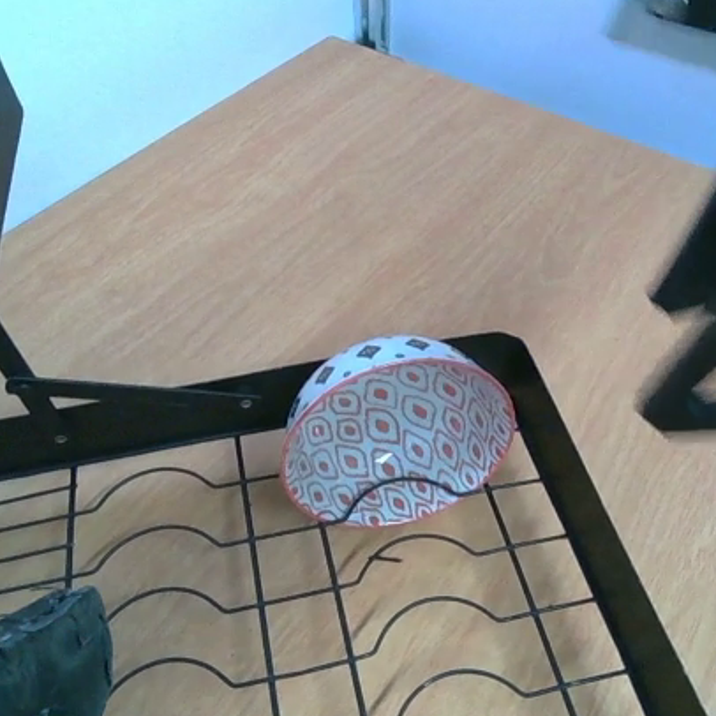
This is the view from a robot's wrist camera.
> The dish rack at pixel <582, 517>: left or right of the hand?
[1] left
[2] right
[2] right
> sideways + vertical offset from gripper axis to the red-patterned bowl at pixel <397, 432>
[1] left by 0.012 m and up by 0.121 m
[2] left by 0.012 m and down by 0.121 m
[2] left by 0.012 m and down by 0.121 m
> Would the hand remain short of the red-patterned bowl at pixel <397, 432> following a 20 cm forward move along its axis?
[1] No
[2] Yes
[2] Yes
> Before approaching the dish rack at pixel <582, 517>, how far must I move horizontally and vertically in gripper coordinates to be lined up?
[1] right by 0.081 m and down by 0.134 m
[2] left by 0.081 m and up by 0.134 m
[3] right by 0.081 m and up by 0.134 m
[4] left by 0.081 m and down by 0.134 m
[1] right by 0.081 m and down by 0.134 m
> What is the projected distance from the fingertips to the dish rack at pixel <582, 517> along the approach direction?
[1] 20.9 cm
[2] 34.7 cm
[1] 20.9 cm
